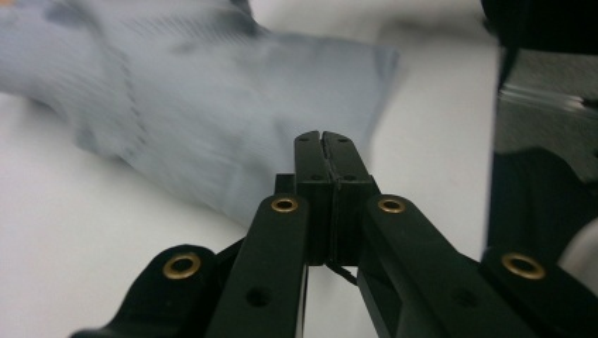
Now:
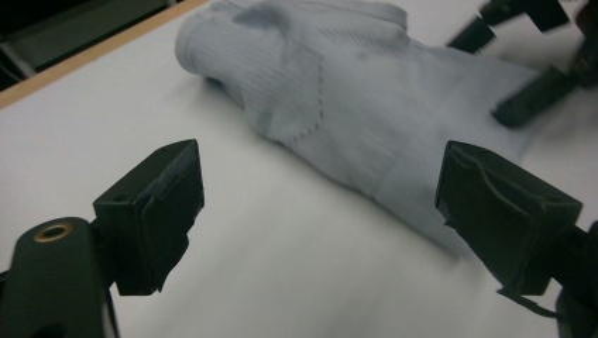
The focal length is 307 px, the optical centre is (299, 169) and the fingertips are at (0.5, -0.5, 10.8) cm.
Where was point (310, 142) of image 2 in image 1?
[143, 160]
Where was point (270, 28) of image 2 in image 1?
[72, 22]
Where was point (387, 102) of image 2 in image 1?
[213, 101]
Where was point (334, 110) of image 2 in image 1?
[154, 119]
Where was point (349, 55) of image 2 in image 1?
[161, 50]
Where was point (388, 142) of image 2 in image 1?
[221, 149]
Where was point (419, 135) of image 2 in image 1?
[253, 135]
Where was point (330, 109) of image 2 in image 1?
[149, 118]
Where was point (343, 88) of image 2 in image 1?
[158, 92]
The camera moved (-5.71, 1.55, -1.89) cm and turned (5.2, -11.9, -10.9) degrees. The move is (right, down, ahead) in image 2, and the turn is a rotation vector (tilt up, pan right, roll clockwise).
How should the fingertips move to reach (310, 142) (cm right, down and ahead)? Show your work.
In image 1: (143, 160)
Lens distortion: small
Without the rotation = (143, 160) rotated by (-5.2, 11.9, 10.9) degrees = (218, 166)
Parallax in x = 218 − 310 = -92 px
Pixels from centre = 218 − 299 = -81 px
Depth = (focal length × move right − pixels from centre × move ahead) ÷ parallax = (307 × (-5.71) − (-81) × (-1.89)) ÷ (-92) = (-1752.97 − 153.09) ÷ (-92) = -1906.06 ÷ (-92) = 20.7 cm
Right of the camera = (x − centre x) × depth ÷ focal length = (310 − 299) × 20.7 ÷ 307 = 0.7 cm
Down from the camera = (y − centre y) × depth ÷ focal length = (142 − 169) × 20.7 ÷ 307 = -1.8 cm
Offset = (right, down, depth) − fingertips = (0.7, -1.8, 20.7) − (0.5, -0.5, 10.8) = (0.2, -1.3, 9.9) cm
If I closed now, would that point be between the fingertips? no
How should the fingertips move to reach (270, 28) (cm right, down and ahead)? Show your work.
In image 1: (72, 22)
Lens distortion: small
Without the rotation = (72, 22) rotated by (-5.2, 11.9, 10.9) degrees = (188, 40)
Parallax in x = 188 − 270 = -82 px
Pixels from centre = 188 − 299 = -111 px
Depth = (focal length × move right − pixels from centre × move ahead) ÷ parallax = (307 × (-5.71) − (-111) × (-1.89)) ÷ (-82) = (-1752.97 − 209.79) ÷ (-82) = -1962.76 ÷ (-82) = 23.9 cm
Right of the camera = (x − centre x) × depth ÷ focal length = (270 − 299) × 23.9 ÷ 307 = -2.3 cm
Down from the camera = (y − centre y) × depth ÷ focal length = (28 − 169) × 23.9 ÷ 307 = -11.0 cm
Offset = (right, down, depth) − fingertips = (-2.3, -11.0, 23.9) − (0.5, -0.5, 10.8) = (-2.8, -10.5, 13.1) cm
If I closed now, would that point be between the fingertips? no
